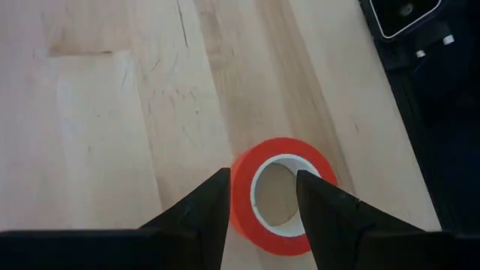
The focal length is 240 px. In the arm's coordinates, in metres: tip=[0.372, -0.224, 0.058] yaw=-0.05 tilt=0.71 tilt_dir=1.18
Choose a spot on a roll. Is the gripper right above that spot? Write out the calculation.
Roll: pixel (281, 195)
Spot straight below the gripper: (252, 184)
Gap right in the picture ≈ 0.026 m
Gap up in the picture ≈ -0.003 m
Picture right, in the arm's axes = (cos(yaw), sin(yaw)) = (cos(-0.05), sin(-0.05)) = (0.999, -0.050)
Picture up, in the arm's axes = (-sin(yaw), cos(yaw)) = (0.050, 0.999)
Move = gap right · picture right + gap up · picture up = 0.026 · (0.999, -0.050) + (-0.003) · (0.050, 0.999) = (0.026, -0.004) m
New position = tip + move = (0.372, -0.224) + (0.026, -0.004) = (0.398, -0.228) m
Distance to move = √(0.026² + (-0.004)²) = 0.026 m
Lined up (within 0.02 m)? 0.026 ≥ 0.02, so no
